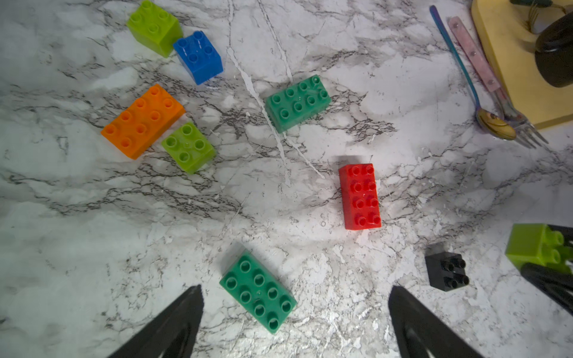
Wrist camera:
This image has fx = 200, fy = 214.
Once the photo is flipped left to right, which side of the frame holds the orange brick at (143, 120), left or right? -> right
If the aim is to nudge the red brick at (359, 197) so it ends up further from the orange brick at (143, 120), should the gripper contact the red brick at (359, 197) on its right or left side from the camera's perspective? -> left
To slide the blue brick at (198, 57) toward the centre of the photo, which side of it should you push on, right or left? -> left
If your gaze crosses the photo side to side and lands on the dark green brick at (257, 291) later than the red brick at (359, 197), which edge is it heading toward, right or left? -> left
